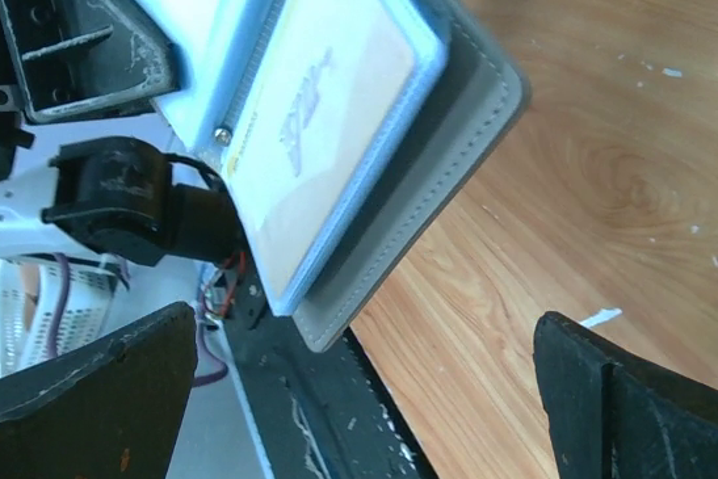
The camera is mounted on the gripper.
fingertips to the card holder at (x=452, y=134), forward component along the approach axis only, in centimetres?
1.2 centimetres.
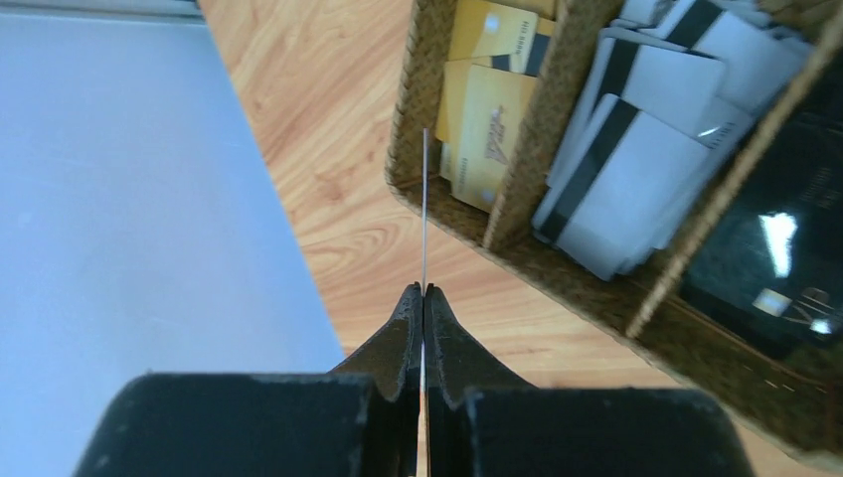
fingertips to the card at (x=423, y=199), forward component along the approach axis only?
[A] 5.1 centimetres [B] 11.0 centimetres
[B] 11.0 centimetres
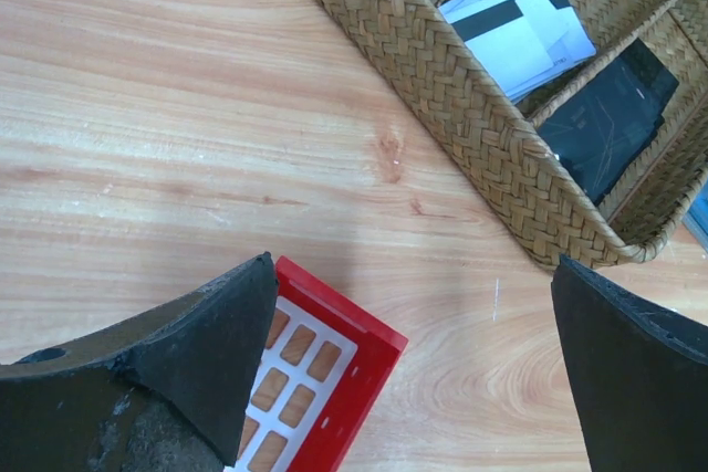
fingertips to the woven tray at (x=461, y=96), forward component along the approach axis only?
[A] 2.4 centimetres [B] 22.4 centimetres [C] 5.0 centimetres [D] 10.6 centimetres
[D] 10.6 centimetres
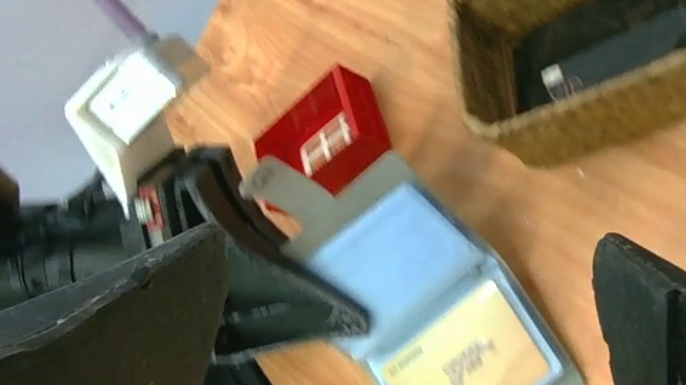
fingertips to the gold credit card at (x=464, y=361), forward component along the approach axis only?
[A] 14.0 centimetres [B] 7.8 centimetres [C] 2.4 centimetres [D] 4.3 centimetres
[D] 4.3 centimetres
